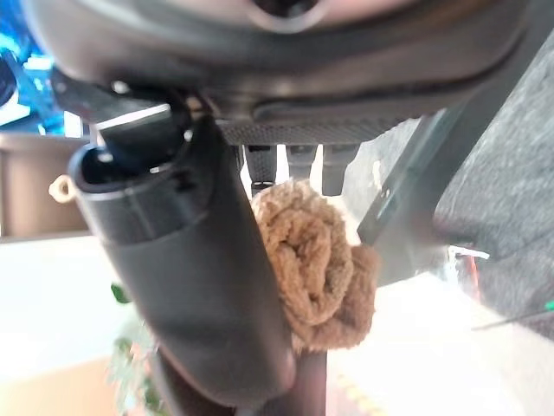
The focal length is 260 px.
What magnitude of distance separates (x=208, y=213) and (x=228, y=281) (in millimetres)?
22

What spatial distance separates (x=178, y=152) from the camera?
5.9 cm

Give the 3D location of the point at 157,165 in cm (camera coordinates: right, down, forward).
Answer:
(-2.8, -1.2, 6.2)

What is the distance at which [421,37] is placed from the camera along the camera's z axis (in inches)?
1.67

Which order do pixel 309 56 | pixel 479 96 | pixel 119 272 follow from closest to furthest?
pixel 309 56 → pixel 119 272 → pixel 479 96

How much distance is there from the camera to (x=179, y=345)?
81mm

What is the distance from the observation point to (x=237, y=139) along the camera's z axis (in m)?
0.08

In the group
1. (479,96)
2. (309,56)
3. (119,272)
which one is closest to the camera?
(309,56)

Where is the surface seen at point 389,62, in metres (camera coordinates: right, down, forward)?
(0.020, -0.028, 0.047)

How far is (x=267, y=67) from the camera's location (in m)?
0.05

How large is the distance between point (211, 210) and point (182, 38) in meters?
0.04

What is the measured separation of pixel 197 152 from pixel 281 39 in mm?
29

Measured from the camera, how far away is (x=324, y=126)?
2.82 inches

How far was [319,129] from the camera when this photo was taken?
7.4cm

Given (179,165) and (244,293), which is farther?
(244,293)

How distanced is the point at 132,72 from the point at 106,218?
0.03m

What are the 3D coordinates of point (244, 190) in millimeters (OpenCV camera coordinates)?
(-9, -8, 76)

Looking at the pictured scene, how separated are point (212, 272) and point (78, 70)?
0.05 metres

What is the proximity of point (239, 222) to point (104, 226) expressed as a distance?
32 mm

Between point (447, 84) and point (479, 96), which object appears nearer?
point (447, 84)

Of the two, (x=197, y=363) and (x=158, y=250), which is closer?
(x=158, y=250)

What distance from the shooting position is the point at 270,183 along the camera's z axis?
0.12 metres

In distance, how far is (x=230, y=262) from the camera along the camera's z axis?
7.3 cm
